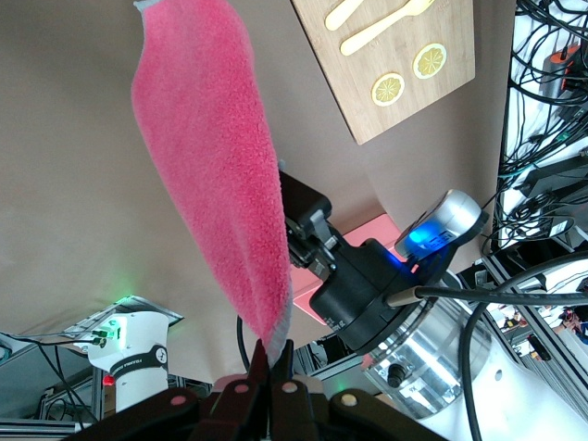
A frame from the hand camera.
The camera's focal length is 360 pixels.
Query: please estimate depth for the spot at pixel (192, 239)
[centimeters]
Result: Around 76.1cm
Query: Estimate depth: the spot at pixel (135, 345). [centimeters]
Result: Around 82.2cm
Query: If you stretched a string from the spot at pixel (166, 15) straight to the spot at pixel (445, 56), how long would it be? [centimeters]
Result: Around 55.1cm
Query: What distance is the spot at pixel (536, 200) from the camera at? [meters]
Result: Around 1.128m
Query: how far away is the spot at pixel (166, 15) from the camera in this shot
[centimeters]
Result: Around 20.7cm
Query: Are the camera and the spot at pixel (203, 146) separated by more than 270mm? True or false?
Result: False
